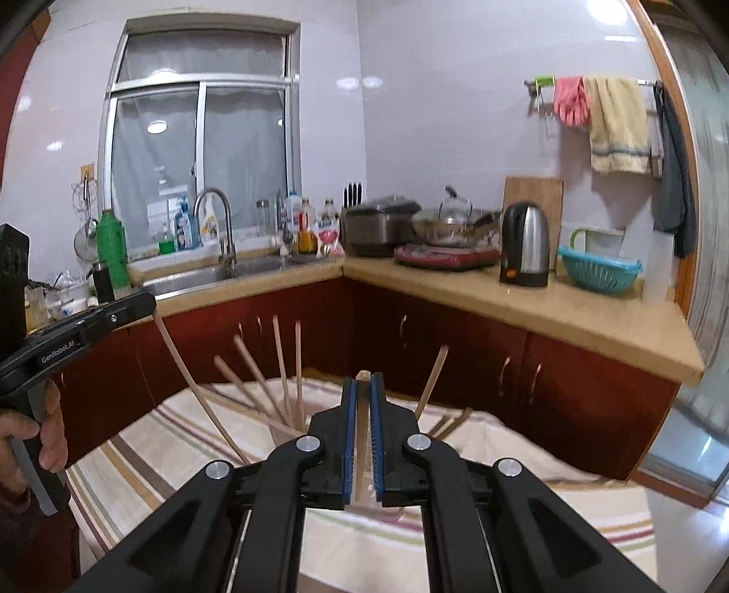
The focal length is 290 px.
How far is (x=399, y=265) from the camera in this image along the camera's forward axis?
1.023 m

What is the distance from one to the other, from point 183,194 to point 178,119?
469 millimetres

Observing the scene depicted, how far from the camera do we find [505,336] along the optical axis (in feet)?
1.972

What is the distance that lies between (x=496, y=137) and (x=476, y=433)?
1.133 metres

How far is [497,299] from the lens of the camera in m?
0.621

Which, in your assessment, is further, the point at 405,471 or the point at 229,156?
the point at 229,156

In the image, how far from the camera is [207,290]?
798 mm

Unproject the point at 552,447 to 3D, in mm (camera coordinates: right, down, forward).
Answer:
(446, 349, 517)

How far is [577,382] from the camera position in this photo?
1.534ft

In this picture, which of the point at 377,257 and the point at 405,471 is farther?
the point at 377,257

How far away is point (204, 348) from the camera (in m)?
0.815

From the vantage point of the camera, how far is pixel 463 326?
70.0cm

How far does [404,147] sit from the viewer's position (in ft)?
4.736

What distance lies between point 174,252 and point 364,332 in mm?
980

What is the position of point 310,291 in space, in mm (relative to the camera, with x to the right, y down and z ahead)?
(-191, -19, 1027)

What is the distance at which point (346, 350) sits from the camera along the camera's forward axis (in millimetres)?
1179

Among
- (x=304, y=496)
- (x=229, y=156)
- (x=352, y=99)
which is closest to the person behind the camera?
(x=304, y=496)

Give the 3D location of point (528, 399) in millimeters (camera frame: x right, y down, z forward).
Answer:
(381, 233, 569)

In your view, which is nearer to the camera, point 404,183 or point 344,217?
point 344,217

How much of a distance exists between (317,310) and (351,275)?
0.177 metres

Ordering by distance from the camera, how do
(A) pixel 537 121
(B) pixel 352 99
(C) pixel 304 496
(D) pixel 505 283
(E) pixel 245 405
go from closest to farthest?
(C) pixel 304 496
(E) pixel 245 405
(D) pixel 505 283
(A) pixel 537 121
(B) pixel 352 99

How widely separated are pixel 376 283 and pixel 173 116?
1.475 m

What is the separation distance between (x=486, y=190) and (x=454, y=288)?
679mm
